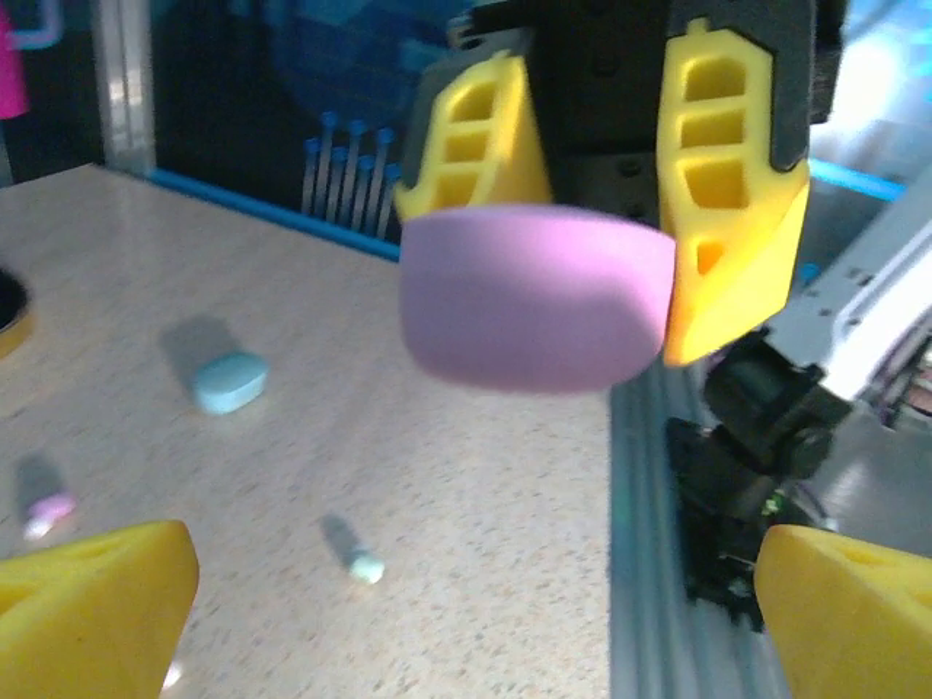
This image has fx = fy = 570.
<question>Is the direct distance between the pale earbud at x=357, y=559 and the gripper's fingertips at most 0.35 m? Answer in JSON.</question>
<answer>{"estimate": true}</answer>
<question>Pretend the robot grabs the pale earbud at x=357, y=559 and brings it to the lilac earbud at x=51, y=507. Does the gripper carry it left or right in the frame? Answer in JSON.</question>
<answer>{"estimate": "left"}</answer>
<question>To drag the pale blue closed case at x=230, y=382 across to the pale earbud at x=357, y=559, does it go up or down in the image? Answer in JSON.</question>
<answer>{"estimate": "down"}</answer>
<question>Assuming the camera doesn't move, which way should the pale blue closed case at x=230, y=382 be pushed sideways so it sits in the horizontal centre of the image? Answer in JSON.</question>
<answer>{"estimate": "right"}</answer>
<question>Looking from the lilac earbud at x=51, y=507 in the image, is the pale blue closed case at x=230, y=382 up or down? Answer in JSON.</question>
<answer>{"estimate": "up"}</answer>
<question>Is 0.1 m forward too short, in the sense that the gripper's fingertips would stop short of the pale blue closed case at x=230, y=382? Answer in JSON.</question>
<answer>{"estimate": true}</answer>
